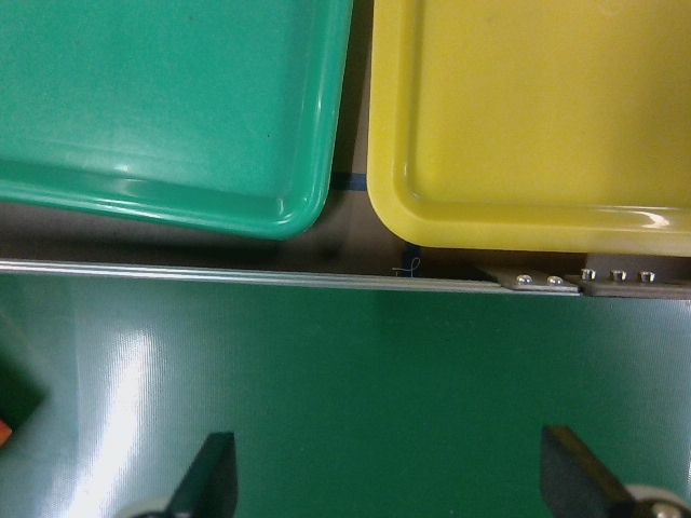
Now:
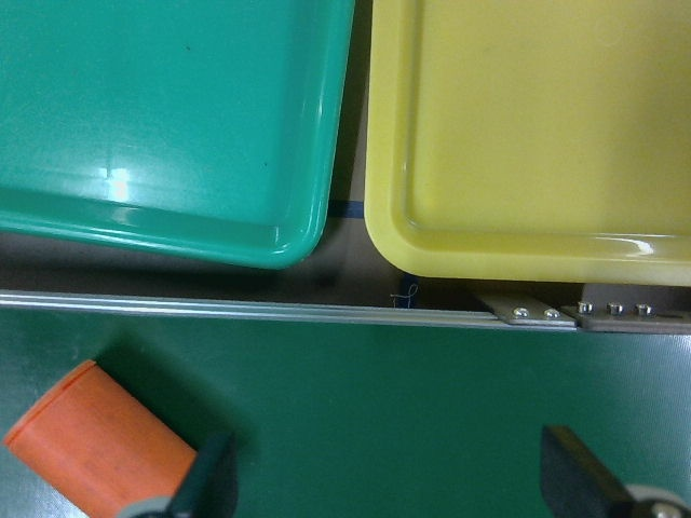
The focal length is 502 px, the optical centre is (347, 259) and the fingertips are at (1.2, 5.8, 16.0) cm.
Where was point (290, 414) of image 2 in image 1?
[291, 386]
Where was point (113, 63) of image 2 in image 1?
[115, 33]
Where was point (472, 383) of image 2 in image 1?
[475, 349]
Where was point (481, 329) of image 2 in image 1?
[484, 294]
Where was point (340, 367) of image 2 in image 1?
[342, 333]
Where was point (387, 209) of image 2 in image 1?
[389, 181]
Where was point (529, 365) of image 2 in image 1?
[532, 330]
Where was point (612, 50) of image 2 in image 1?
[615, 19]
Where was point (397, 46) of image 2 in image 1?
[400, 13]
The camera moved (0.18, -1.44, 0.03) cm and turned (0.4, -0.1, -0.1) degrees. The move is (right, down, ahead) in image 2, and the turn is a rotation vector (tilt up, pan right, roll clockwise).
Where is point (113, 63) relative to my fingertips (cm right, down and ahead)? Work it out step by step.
In image 1: (115, 33)
Lens distortion: small
Corrected for the turn = (115, 33) rotated by (-0.4, 0.1, 0.1) degrees = (117, 37)
Disparity in y = 37 - 63 = -26 px
Pixels from centre = 37 - 259 = -222 px
Depth = (focal length × move down - pixels from centre × move ahead) / disparity = (502 × (-1.44) - (-222) × 0.03) / (-26) = (-722.88 - (-6.66)) / (-26) = -716.22 / (-26) = 27.5 cm
Right of the camera = (x - centre x) × depth / focal length = (113 - 347) × 27.5 / 502 = -12.8 cm
Down from the camera = (y - centre y) × depth / focal length = (63 - 259) × 27.5 / 502 = -10.7 cm
Offset = (right, down, depth) - fingertips = (-12.8, -10.7, 27.5) - (1.2, 5.8, 16.0) = (-14.0, -16.5, 11.5) cm
Between the fingers? no
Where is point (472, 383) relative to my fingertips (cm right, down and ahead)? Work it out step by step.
In image 1: (475, 349)
Lens distortion: small
Corrected for the turn = (475, 349) rotated by (-0.4, 0.1, 0.1) degrees = (476, 353)
Disparity in y = 353 - 383 = -30 px
Pixels from centre = 353 - 259 = 94 px
Depth = (focal length × move down - pixels from centre × move ahead) / disparity = (502 × (-1.44) - 94 × 0.03) / (-30) = (-722.88 - 2.82) / (-30) = -725.7 / (-30) = 24.2 cm
Right of the camera = (x - centre x) × depth / focal length = (472 - 347) × 24.2 / 502 = 6.0 cm
Down from the camera = (y - centre y) × depth / focal length = (383 - 259) × 24.2 / 502 = 6.0 cm
Offset = (right, down, depth) - fingertips = (6.0, 6.0, 24.2) - (1.2, 5.8, 16.0) = (4.8, 0.2, 8.2) cm
Between the fingers? no
